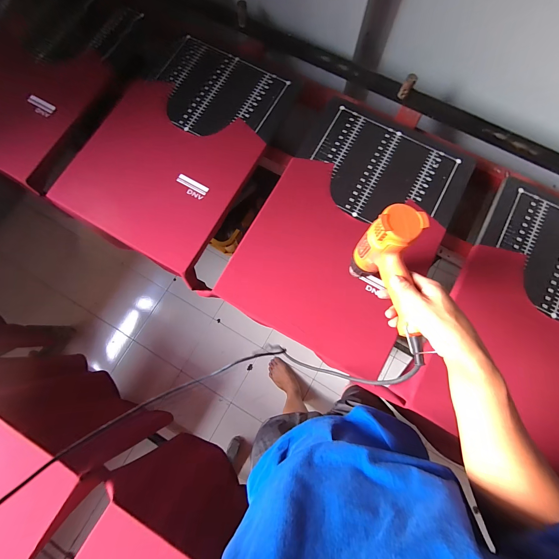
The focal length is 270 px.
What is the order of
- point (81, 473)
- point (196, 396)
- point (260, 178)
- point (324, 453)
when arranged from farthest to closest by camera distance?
point (196, 396) → point (260, 178) → point (81, 473) → point (324, 453)

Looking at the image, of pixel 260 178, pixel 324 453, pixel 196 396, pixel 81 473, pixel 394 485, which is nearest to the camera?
pixel 394 485

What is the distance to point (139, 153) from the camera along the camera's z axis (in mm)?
651

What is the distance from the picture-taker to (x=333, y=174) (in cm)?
64.9

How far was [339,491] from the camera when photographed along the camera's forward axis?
33.6 cm

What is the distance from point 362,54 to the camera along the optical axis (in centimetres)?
73.0

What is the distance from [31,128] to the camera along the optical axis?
731mm

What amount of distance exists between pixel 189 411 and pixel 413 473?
1.29 metres

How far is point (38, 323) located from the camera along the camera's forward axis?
129.8 cm

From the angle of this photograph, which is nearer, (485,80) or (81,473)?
(81,473)

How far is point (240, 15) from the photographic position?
0.70m

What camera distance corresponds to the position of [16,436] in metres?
0.62

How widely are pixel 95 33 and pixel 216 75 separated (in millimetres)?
422

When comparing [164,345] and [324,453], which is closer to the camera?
[324,453]

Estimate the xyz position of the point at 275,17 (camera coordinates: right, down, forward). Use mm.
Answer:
(-13, -735, 720)

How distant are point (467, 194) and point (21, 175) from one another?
1.21 metres

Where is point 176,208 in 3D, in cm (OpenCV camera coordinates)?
(-25.1, -17.5, 64.1)

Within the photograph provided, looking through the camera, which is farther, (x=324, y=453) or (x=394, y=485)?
(x=324, y=453)

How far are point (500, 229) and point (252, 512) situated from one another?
2.504ft

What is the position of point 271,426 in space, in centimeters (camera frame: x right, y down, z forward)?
(-2.0, 37.4, 69.0)

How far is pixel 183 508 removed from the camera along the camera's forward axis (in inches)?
23.67

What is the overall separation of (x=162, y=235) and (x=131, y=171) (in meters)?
0.18

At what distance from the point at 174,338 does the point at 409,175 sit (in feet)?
4.53
